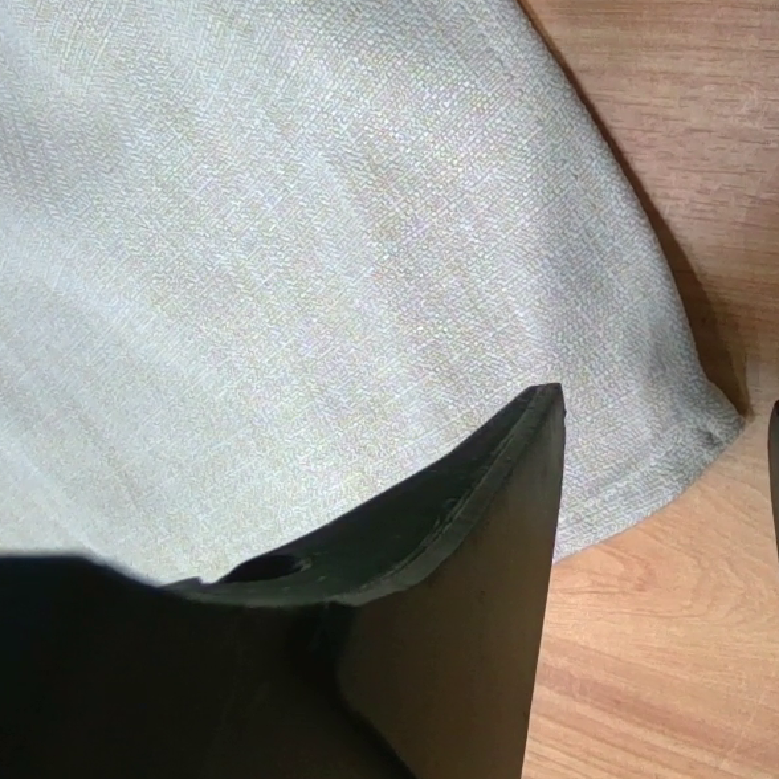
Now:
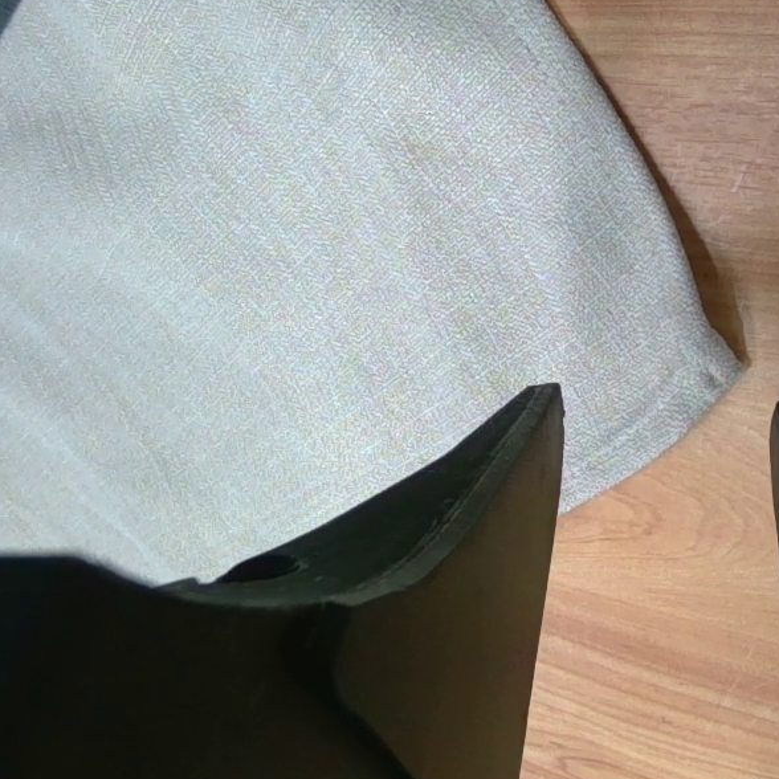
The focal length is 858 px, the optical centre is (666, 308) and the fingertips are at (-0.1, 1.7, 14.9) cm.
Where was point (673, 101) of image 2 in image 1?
[666, 124]
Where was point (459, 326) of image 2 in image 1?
[432, 363]
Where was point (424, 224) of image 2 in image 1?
[391, 251]
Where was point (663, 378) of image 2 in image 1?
[655, 432]
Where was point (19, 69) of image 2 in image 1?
out of view
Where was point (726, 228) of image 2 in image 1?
[727, 269]
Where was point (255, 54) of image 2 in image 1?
[201, 59]
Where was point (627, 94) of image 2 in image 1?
[613, 115]
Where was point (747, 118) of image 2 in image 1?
[751, 146]
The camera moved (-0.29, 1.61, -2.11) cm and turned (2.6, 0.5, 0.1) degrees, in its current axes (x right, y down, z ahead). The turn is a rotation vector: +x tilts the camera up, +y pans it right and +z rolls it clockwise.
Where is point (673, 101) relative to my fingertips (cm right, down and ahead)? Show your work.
Match in image 1: (666, 124)
Lens distortion: small
Without the rotation = (666, 124) rotated by (-2.6, -0.5, -0.1) degrees = (658, 164)
Shift in y = 164 − 101 = 63 px
Pixels from centre = 164 − 308 = -144 px
Depth = (focal length × move down − pixels from centre × move ahead) / shift = (858 × 1.61 − (-144) × (-2.11)) / 63 = (1381.38 − 303.84) / 63 = 1077.54 / 63 = 17.1 cm
Right of the camera = (x − centre x) × depth / focal length = (673 − 666) × 17.1 / 858 = 0.1 cm
Down from the camera = (y − centre y) × depth / focal length = (101 − 308) × 17.1 / 858 = -4.1 cm
From the fingertips = (right, down, depth) − fingertips = (0.1, -4.1, 17.1) − (-0.1, 1.7, 14.9) = (0.2, -5.8, 2.2) cm
If I closed now, would that point be between the fingertips? no
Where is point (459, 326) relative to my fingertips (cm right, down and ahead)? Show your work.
Match in image 1: (432, 363)
Lens distortion: small
Without the rotation = (432, 363) rotated by (-2.6, -0.5, -0.1) degrees = (423, 403)
Shift in y = 403 − 326 = 77 px
Pixels from centre = 403 − 308 = 95 px
Depth = (focal length × move down − pixels from centre × move ahead) / shift = (858 × 1.61 − 95 × (-2.11)) / 77 = (1381.38 − (-200.45)) / 77 = 1581.83 / 77 = 20.5 cm
Right of the camera = (x − centre x) × depth / focal length = (459 − 666) × 20.5 / 858 = -4.9 cm
Down from the camera = (y − centre y) × depth / focal length = (326 − 308) × 20.5 / 858 = 0.4 cm
From the fingertips = (right, down, depth) − fingertips = (-4.9, 0.4, 20.5) − (-0.1, 1.7, 14.9) = (-4.8, -1.3, 5.6) cm
If I closed now, would that point be between the fingertips? no
